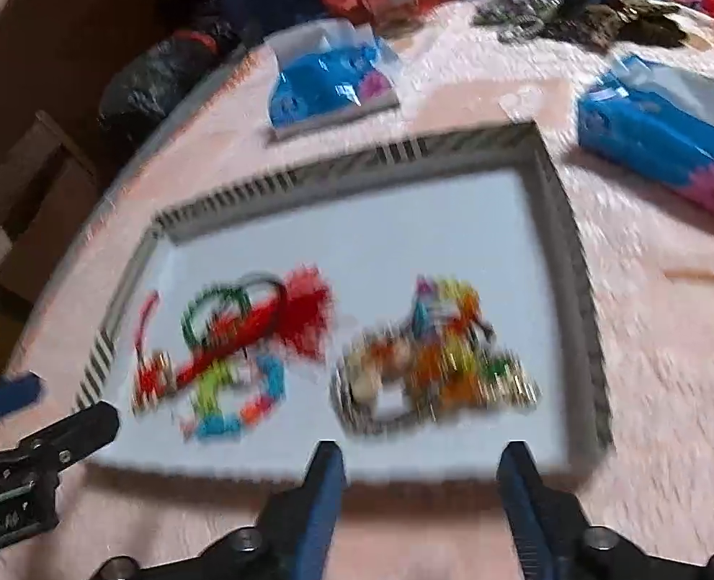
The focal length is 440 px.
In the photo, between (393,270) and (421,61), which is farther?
(421,61)

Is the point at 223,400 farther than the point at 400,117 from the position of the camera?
No

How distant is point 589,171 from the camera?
270 mm

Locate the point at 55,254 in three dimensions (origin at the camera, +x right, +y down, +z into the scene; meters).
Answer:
(-0.644, -0.094, 0.787)

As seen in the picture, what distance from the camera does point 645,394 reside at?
17.3 cm

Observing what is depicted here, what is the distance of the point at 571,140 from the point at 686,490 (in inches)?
10.15

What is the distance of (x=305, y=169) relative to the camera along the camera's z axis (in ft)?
1.073

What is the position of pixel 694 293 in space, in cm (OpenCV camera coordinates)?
(18.1, -0.3, 19.0)

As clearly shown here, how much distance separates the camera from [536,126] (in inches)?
10.30

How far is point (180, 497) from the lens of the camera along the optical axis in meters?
0.232

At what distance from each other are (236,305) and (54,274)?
39.8 centimetres

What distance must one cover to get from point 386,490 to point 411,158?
8.73 inches

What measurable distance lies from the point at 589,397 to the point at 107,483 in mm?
310

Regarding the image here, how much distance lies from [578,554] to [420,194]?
0.895 feet

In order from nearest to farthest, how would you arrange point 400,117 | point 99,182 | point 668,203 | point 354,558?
point 354,558 < point 668,203 < point 400,117 < point 99,182

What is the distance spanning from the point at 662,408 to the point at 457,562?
118 mm

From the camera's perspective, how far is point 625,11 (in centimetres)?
36.2

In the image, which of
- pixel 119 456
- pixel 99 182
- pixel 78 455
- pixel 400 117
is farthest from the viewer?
pixel 99 182

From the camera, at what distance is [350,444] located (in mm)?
213

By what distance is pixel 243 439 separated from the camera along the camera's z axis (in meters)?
0.238

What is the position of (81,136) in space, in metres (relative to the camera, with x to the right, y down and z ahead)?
(-0.648, -0.371, 0.847)

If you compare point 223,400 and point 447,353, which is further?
point 223,400

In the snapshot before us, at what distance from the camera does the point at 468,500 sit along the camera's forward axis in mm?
176
